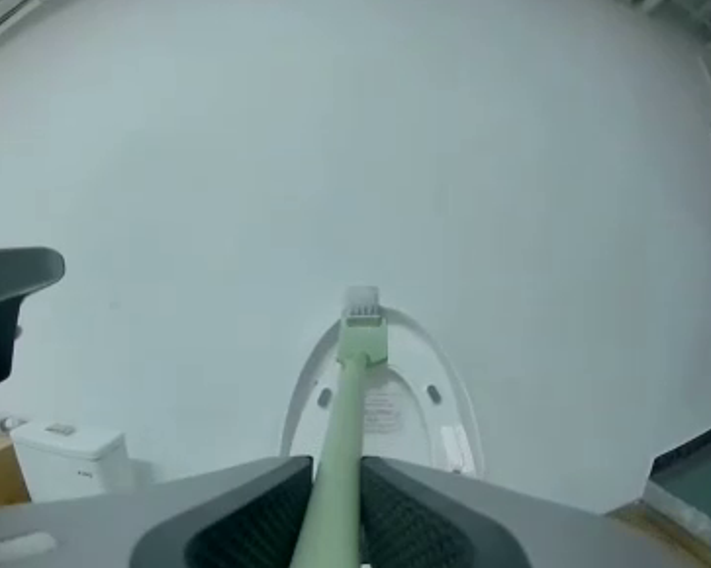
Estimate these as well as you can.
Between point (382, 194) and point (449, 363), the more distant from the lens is point (382, 194).
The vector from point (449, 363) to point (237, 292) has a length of 52 cm.
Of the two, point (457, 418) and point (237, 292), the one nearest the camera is point (457, 418).
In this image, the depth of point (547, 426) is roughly 71 cm.
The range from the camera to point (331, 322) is 69 cm.
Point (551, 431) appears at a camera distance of 71 cm.
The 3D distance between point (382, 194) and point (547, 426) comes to 79 cm.
